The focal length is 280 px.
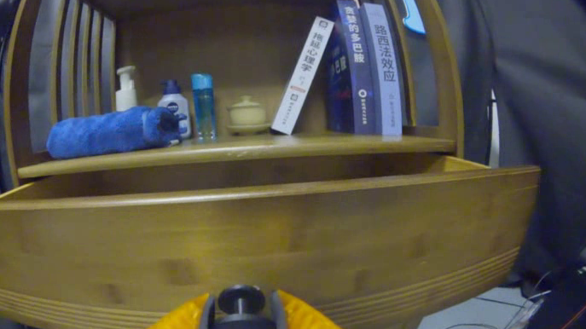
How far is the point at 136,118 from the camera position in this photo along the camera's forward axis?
0.964 ft

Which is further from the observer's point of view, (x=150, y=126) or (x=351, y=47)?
(x=351, y=47)

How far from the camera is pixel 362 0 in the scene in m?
0.449

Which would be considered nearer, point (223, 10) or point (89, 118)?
point (89, 118)

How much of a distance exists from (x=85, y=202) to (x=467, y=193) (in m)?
0.233

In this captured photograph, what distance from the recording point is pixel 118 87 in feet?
1.649

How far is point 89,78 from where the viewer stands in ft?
1.314

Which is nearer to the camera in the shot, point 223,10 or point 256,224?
point 256,224

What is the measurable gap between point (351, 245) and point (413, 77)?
0.349m

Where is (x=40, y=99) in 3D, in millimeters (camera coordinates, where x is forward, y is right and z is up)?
(481, -631, 225)

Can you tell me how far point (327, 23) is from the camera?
42.8cm

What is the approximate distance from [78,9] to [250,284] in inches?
22.09

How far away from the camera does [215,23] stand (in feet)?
1.812

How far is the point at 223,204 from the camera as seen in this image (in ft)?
0.428

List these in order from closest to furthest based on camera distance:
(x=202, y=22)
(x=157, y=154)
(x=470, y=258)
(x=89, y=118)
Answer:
(x=470, y=258)
(x=157, y=154)
(x=89, y=118)
(x=202, y=22)

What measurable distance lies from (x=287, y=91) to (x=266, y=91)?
0.168 m

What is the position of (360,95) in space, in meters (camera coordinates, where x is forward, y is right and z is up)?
(0.414, 0.107, 0.124)

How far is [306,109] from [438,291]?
0.515 meters

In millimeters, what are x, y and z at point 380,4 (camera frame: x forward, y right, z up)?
(395, 167, 324)

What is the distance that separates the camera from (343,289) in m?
0.151

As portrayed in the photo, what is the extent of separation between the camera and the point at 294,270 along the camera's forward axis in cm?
14.2

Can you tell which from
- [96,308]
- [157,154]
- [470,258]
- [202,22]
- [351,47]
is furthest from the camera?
[202,22]

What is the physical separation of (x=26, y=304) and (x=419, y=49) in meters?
1.000
